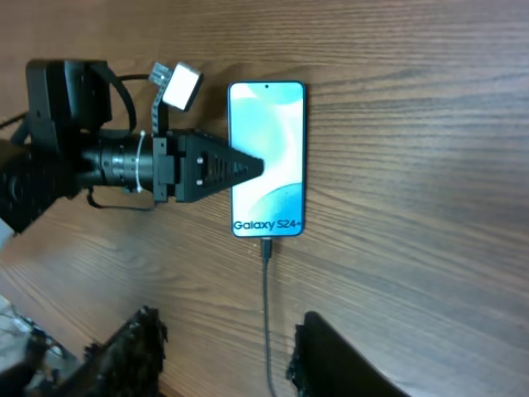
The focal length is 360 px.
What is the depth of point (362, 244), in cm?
34.8
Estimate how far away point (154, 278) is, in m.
0.528
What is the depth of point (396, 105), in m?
0.317
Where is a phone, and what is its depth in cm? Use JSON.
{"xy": [267, 103], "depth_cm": 36.1}
